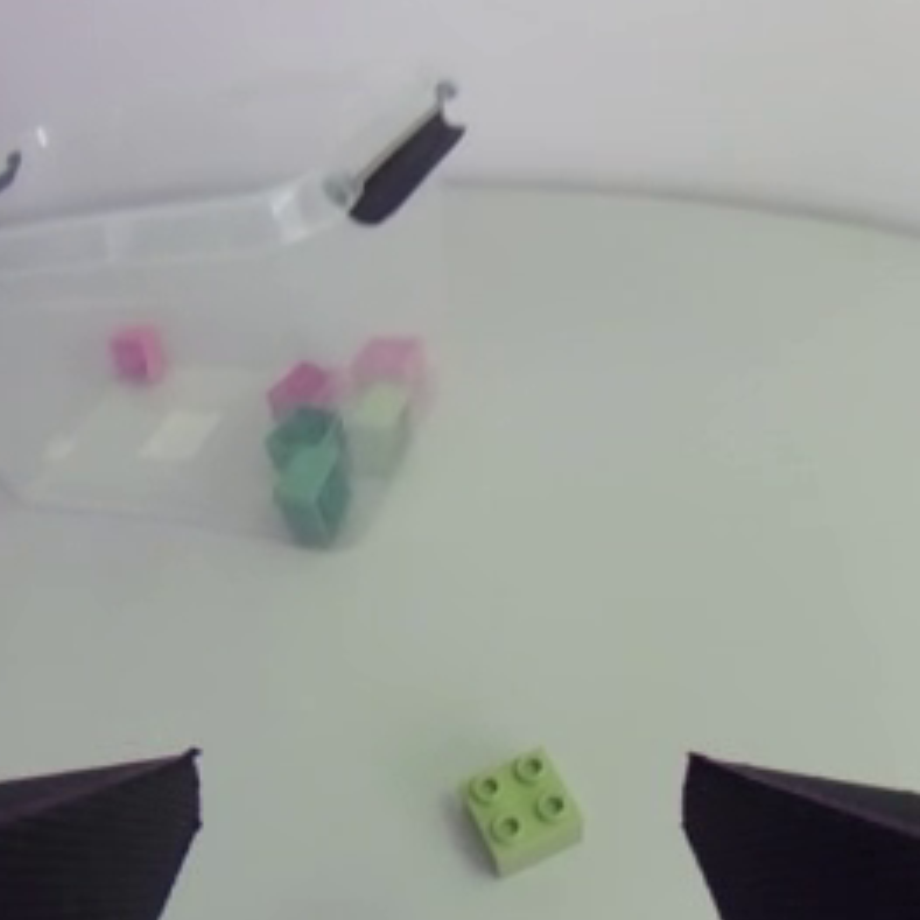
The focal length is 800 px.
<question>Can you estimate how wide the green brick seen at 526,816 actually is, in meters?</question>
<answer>0.031 meters</answer>
